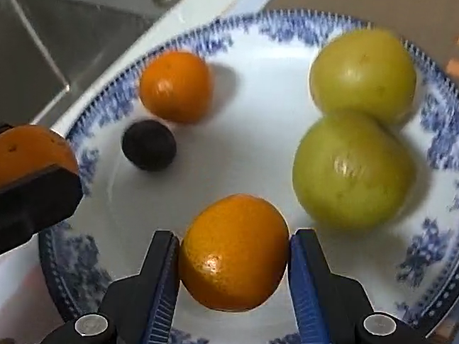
Query: Suppose the planner flips the frame vertically. Which side, right or left, holds the dark fruit seen at (146, 144)?
Result: left
Query: If sunlight bounced off a mirror at the dark fruit seen at (146, 144) and landed on the yellow fruit seen at (236, 246), which way in the frame would the reflected light travel, right or left?
Result: right
Query: With only the camera's flash lighting them and equally reflective surfaces, which should I tell someone will look dimmer, the yellow fruit seen at (236, 246) or the dark fruit seen at (146, 144)?
Result: the dark fruit
